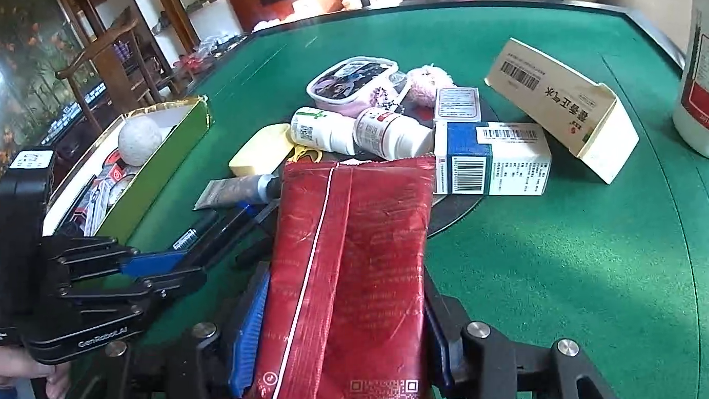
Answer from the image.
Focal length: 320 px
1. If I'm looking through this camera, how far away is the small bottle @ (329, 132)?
25.0cm
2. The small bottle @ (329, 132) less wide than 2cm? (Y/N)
N
